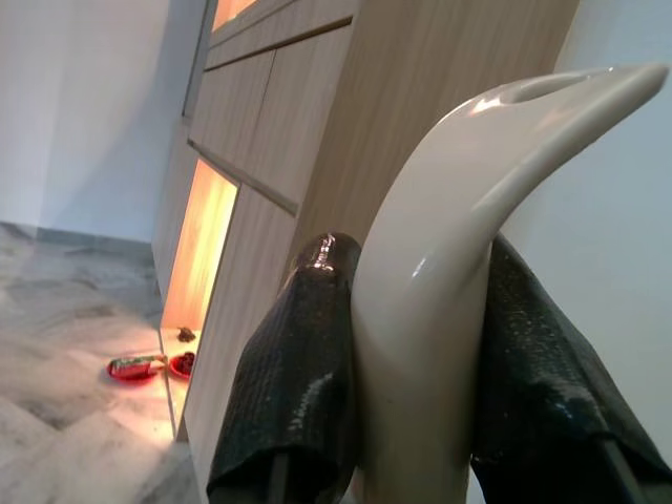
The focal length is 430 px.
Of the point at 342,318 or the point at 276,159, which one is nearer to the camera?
the point at 342,318

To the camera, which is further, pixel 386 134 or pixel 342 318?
pixel 386 134

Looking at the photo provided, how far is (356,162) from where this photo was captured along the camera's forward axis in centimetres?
68.1

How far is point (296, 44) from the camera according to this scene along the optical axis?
2.828 feet

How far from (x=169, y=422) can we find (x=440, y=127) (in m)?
1.34

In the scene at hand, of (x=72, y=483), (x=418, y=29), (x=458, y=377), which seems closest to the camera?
(x=458, y=377)

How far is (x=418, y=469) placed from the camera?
0.06 metres

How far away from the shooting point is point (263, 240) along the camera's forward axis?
0.83 m

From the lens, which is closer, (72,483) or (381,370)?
(381,370)

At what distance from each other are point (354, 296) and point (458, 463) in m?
0.03

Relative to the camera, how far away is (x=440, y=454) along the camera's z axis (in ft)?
0.21

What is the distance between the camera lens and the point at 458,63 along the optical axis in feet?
2.43

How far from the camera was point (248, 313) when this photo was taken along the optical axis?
831 millimetres

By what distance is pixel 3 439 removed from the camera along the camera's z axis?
992 mm

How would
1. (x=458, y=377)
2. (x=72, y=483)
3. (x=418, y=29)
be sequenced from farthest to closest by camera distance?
1. (x=72, y=483)
2. (x=418, y=29)
3. (x=458, y=377)

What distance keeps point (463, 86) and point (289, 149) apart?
0.34 metres

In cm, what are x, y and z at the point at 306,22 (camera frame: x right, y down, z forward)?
(-6.0, -45.1, 84.8)

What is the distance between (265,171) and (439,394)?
86.0 cm

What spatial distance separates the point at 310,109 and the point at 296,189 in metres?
0.14

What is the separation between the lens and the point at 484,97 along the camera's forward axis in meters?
0.07

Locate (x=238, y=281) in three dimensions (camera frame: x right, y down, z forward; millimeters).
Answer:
(-210, 77, 914)

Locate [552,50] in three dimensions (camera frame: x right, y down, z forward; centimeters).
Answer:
(43.3, -39.1, 84.0)
